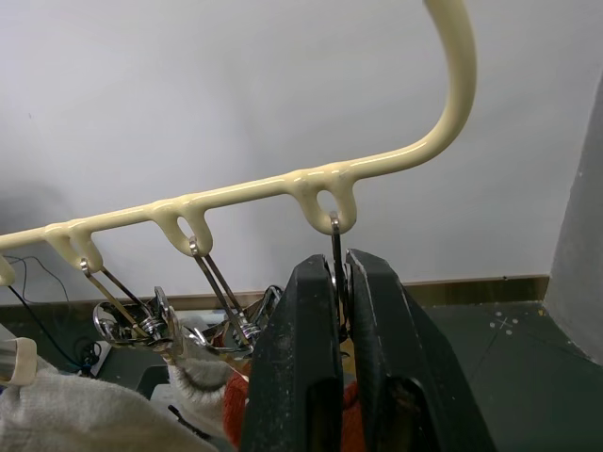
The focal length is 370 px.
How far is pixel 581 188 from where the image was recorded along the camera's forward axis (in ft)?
2.48

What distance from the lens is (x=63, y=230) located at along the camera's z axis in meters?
0.14

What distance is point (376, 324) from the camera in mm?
69

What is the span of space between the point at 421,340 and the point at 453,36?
62 millimetres

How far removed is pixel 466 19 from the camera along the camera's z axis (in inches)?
2.85

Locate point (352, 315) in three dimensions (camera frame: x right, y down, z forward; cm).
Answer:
(1.2, 2.2, 8.9)

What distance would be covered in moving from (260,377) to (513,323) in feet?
3.73

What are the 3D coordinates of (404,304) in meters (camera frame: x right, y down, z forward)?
(0.021, 0.016, 0.075)

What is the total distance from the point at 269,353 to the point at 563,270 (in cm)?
101.5

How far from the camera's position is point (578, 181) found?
2.478 feet

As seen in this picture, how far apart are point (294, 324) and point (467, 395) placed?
0.106 feet

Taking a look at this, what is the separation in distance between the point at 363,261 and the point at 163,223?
0.257 ft

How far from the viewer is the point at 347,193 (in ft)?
0.37

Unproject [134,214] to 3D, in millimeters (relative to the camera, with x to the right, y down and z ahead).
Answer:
(-63, -4, 136)

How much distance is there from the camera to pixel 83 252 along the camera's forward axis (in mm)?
147

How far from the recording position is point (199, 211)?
0.13m

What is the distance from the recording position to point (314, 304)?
0.07 meters
